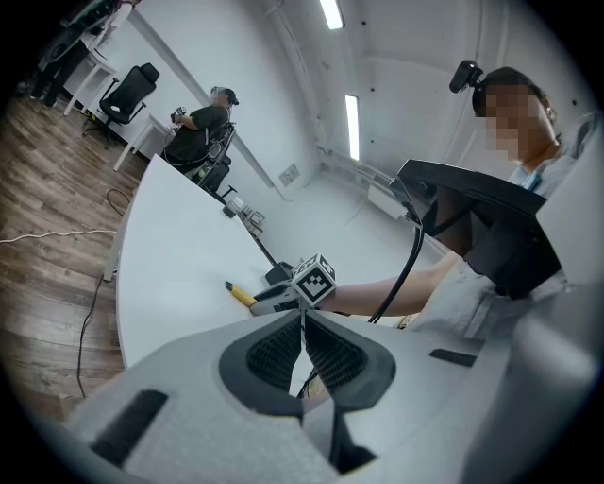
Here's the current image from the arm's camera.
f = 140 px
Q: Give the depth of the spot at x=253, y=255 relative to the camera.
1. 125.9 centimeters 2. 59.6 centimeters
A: 2.
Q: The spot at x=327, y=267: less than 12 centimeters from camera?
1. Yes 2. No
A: 2.
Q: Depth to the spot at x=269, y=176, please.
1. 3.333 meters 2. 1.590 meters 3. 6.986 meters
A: 1.
